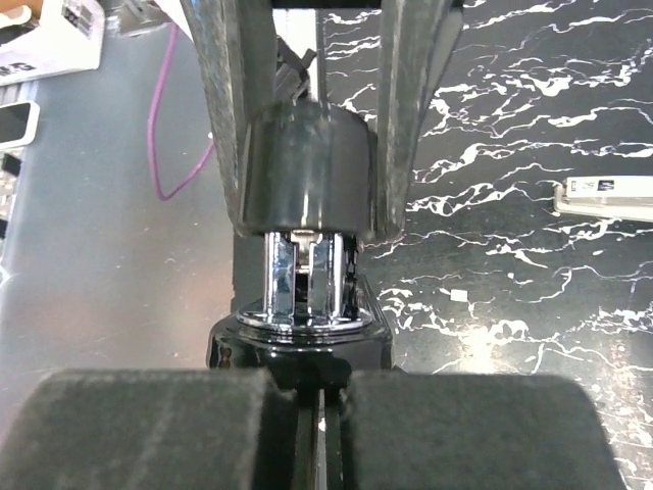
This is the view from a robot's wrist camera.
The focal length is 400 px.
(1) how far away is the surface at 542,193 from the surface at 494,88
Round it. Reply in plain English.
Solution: Close to 0.16m.
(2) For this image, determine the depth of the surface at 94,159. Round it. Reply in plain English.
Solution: Roughly 0.62m from the viewpoint.
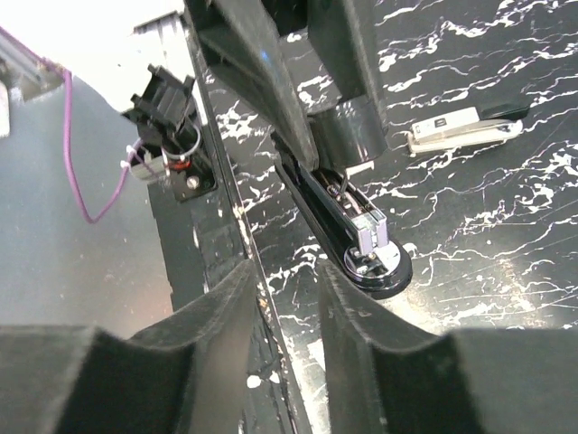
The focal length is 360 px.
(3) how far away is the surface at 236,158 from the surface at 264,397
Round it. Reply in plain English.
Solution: Close to 0.35m.
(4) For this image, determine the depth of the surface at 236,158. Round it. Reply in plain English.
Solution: Roughly 0.56m from the viewpoint.
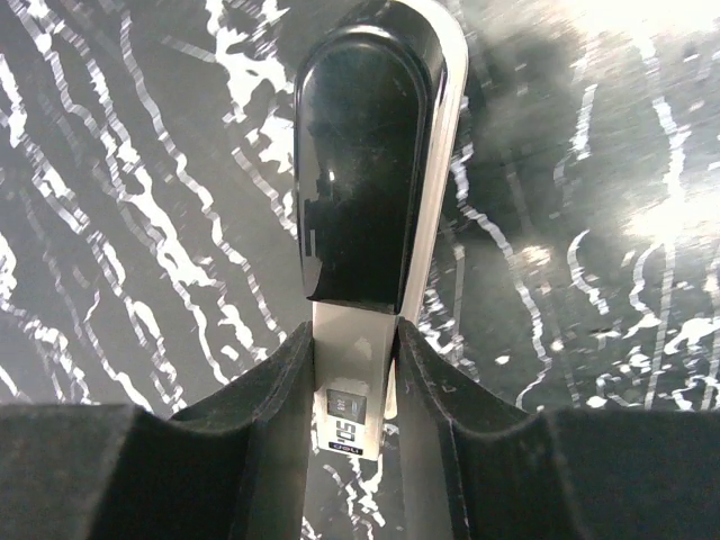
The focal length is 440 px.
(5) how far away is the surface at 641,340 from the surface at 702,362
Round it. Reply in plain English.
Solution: Close to 0.03m.
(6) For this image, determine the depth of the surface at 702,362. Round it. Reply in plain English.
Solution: Roughly 0.19m from the viewpoint.
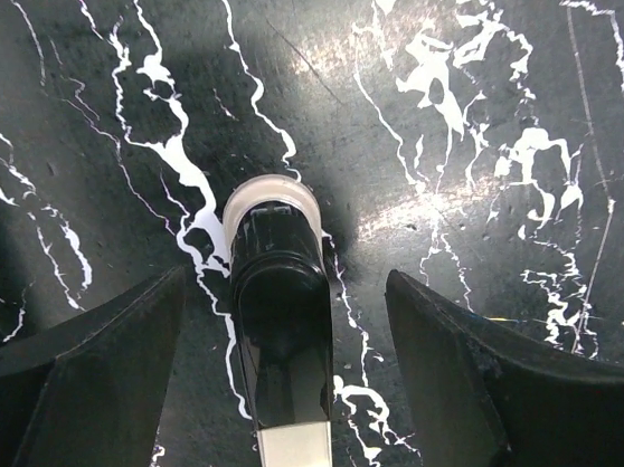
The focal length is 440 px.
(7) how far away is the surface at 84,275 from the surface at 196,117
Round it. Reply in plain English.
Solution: Close to 0.08m.
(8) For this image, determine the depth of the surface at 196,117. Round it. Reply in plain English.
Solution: Roughly 0.16m from the viewpoint.
